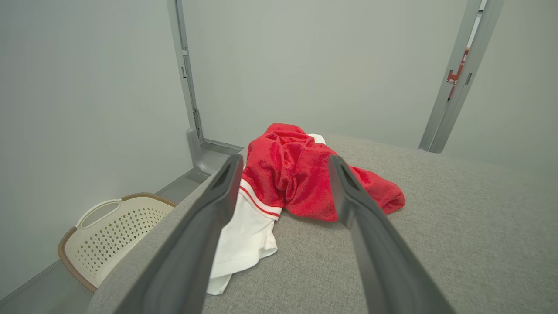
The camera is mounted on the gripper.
how far away is the spot at x=360, y=225 from the camera in this shot
(in cm) Tell me briefly. Around 7.2 centimetres.
Tell me which of the garment seen at x=296, y=179 and the basket seen at x=113, y=236 is more distant from the lens. Tell me briefly. The basket is the more distant one.
Could you check which is nearer to the camera, the spot at x=488, y=267 or the spot at x=492, y=40? Tell me briefly. The spot at x=488, y=267, it seems.
Verify: the spot at x=220, y=278 has smaller depth from the camera than the spot at x=502, y=28. True or false? true
Tell me which of the spot at x=74, y=189 and the spot at x=512, y=189 is more distant from the lens. Tell me briefly. The spot at x=74, y=189 is further away.
Next, the distance between the garment seen at x=296, y=179 and the basket seen at x=113, y=236. (in cm) Tell me briefly. Close to 64.2 centimetres.
